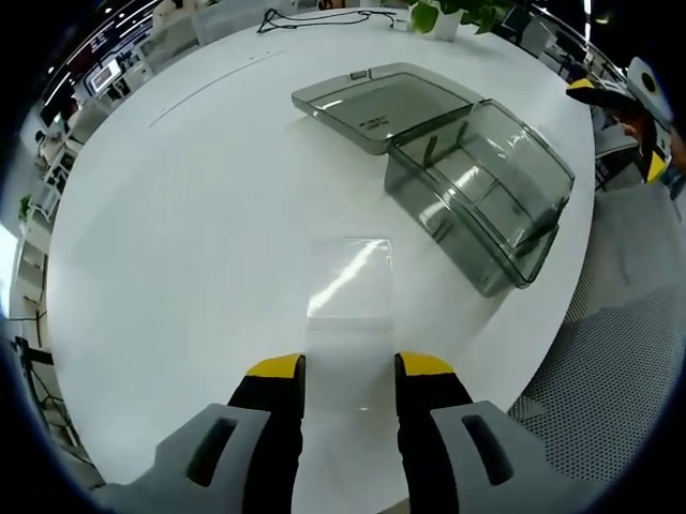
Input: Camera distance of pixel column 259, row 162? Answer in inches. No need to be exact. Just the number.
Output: 7
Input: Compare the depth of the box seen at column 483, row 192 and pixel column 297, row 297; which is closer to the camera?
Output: pixel column 297, row 297
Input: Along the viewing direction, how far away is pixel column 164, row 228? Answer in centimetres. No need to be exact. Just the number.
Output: 15
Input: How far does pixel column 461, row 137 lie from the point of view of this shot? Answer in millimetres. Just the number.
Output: 173
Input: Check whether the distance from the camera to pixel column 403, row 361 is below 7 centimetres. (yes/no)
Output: no
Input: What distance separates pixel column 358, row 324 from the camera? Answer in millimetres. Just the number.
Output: 130
